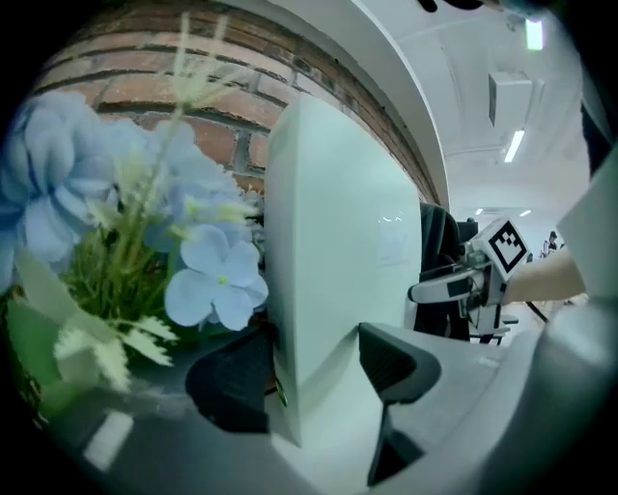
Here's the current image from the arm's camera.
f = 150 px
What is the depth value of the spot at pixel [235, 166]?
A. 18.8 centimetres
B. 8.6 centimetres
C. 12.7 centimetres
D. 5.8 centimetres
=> C
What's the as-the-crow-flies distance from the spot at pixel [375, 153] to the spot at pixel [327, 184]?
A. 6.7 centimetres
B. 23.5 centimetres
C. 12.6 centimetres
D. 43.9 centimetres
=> A
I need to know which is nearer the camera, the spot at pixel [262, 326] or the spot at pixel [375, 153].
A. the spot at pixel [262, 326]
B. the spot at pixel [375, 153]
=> A
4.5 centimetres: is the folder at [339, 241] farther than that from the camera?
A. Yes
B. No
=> A
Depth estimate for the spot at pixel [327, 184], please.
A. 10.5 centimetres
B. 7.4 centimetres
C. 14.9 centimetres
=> B
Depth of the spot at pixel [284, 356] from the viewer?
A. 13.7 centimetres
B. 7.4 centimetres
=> B
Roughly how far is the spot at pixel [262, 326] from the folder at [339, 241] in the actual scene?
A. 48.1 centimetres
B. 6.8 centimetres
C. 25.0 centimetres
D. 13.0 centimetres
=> B
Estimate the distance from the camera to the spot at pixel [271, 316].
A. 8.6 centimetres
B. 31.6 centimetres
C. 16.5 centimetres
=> A
